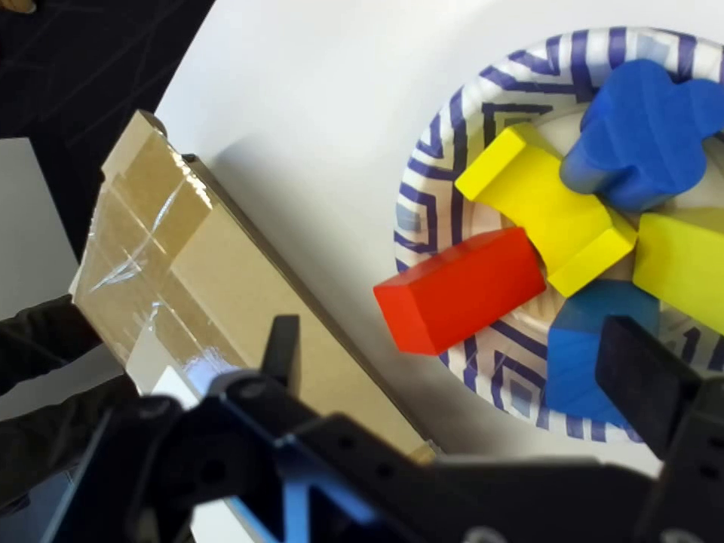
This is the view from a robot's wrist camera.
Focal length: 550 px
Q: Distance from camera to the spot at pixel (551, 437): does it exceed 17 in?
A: no
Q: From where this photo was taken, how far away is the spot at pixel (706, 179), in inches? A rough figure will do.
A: around 8 in
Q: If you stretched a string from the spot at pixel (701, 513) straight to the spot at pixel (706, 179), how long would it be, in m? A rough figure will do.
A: around 0.16 m
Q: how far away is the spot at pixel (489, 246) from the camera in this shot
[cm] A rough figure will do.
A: around 21 cm
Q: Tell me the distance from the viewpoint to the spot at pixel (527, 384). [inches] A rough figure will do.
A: around 9 in
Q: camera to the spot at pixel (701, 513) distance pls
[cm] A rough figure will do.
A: around 8 cm
